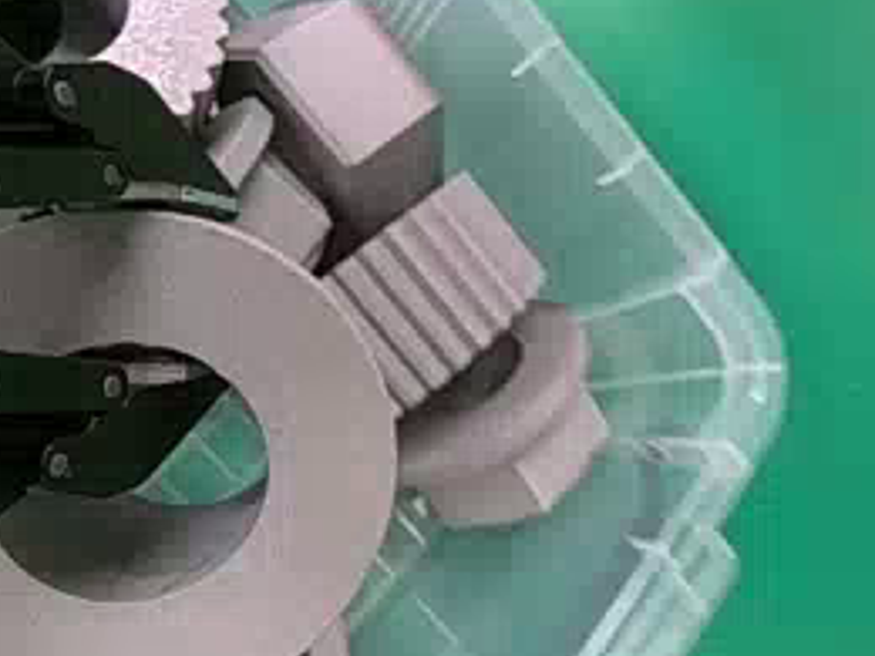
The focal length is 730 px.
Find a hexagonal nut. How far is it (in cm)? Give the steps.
Location: (318, 62)
Endpoints: (277, 150), (409, 63)
Size in pixels = √((409 - 277)² + (150 - 63)²) = 158 px
Real size ≈ 5.8 cm
Depth = focal length × real size / size in pixels = 730 × 5.8 / 158 = 26.8 cm
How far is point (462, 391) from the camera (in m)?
0.29
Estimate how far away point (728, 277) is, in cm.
25.7
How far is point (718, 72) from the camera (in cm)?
48.5
